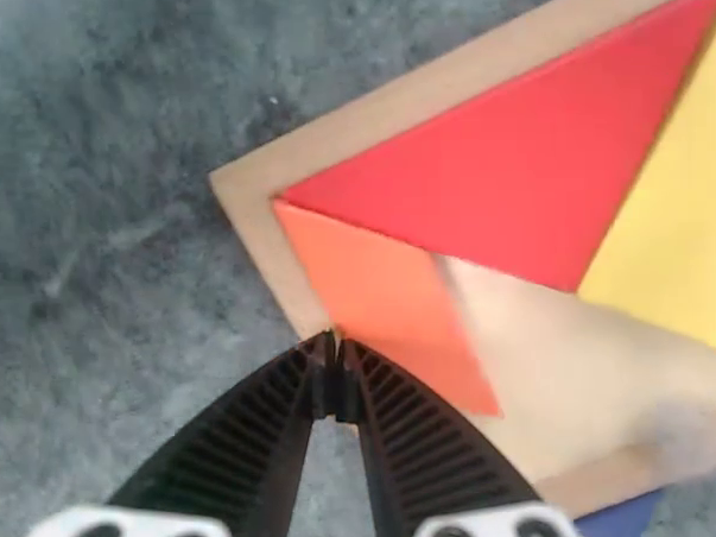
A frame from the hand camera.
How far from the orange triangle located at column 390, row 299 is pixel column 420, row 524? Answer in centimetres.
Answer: 5.6 centimetres
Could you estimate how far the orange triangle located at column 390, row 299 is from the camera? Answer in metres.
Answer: 0.126 metres
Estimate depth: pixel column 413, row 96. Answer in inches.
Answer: 4.4 inches
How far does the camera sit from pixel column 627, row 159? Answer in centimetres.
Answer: 11.6 centimetres
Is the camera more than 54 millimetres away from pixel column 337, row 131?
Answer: Yes
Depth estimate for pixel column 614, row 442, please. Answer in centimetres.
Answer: 14.7 centimetres
